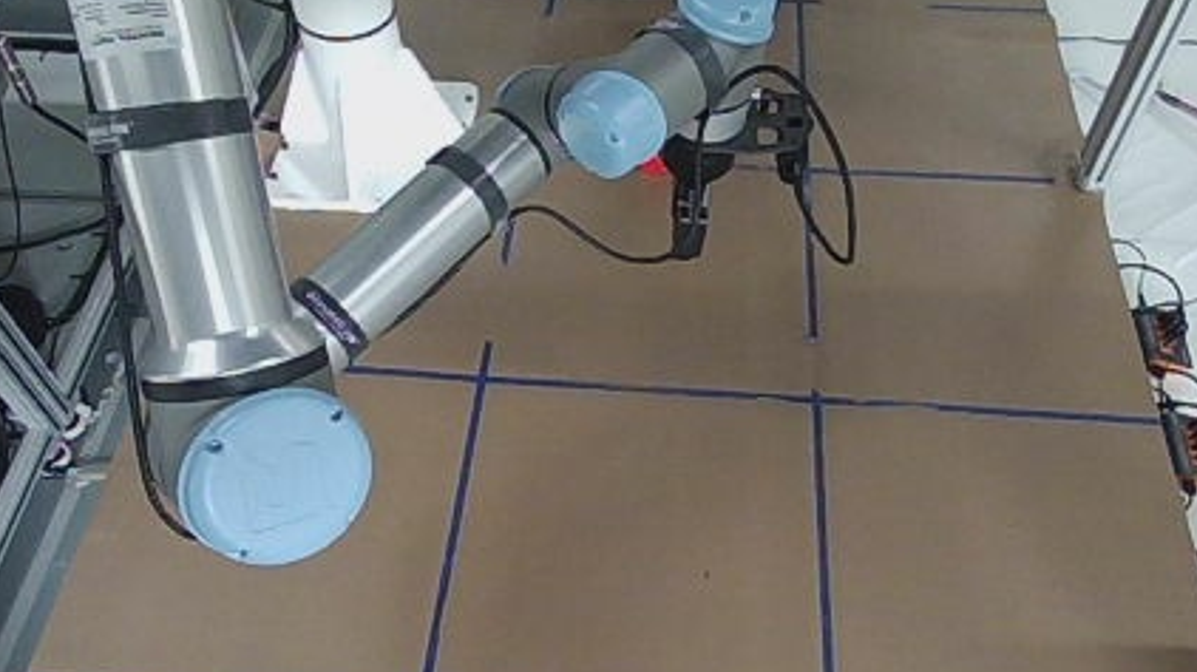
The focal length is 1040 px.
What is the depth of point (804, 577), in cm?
110.6
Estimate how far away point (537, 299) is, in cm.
133.2
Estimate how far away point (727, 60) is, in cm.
80.9
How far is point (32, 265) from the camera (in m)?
2.30
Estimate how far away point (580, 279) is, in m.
1.35
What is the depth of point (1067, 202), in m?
1.43
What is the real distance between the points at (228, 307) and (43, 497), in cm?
175.3
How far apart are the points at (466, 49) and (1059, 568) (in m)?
1.14
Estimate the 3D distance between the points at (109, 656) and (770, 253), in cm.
90.9
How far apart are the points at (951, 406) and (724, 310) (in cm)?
30.1
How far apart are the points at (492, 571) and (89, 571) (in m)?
0.43
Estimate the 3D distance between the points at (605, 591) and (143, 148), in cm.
65.3
